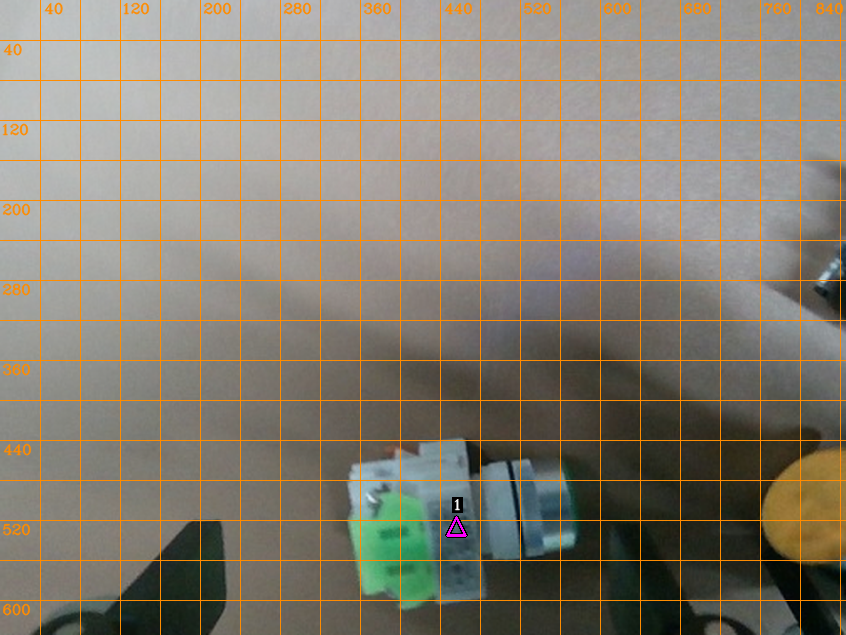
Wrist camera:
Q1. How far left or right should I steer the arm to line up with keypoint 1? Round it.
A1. right: 1 centimeter

